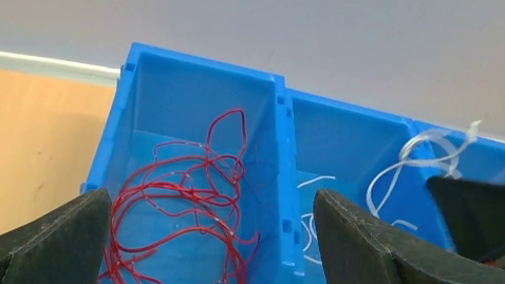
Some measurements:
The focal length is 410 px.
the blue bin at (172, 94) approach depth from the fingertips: 226 mm
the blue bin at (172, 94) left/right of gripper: left
